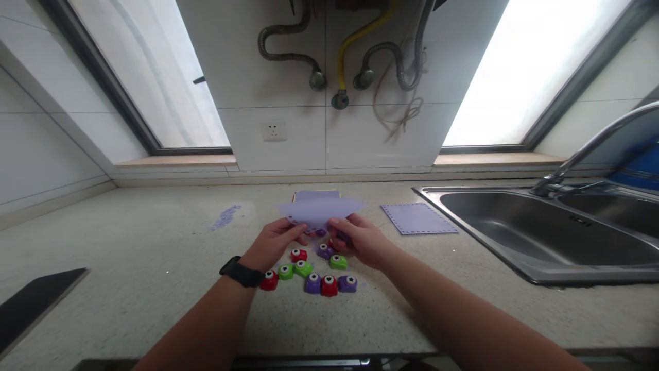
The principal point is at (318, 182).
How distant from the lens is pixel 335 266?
12.31 inches

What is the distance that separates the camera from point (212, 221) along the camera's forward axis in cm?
47.6

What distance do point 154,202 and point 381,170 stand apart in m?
0.91

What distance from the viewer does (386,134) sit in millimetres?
576

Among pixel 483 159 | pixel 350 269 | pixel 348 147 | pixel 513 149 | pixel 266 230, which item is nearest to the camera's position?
pixel 266 230

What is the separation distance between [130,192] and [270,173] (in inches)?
25.89

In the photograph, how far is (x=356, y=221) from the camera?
28.1 centimetres

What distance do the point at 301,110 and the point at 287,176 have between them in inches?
13.07

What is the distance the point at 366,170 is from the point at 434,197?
27.4 cm

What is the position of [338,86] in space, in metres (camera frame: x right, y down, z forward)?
(0.060, -0.384, 0.483)

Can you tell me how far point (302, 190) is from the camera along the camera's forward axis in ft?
2.03

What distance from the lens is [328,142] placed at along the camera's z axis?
23.94 inches

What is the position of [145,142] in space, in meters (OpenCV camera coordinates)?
(-0.837, -0.261, 0.773)

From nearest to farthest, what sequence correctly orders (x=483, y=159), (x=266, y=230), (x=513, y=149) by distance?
(x=266, y=230)
(x=483, y=159)
(x=513, y=149)

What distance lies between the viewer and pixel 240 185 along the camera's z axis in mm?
715

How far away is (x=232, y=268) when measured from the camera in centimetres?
25.3

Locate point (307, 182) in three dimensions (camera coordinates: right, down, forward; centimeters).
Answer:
(-5.0, -0.5, 70.2)

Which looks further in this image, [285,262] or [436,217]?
[436,217]

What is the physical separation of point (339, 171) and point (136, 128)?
37.65 inches

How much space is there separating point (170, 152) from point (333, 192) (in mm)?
933

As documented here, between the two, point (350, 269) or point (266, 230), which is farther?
point (350, 269)

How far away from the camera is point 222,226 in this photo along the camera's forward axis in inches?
17.97
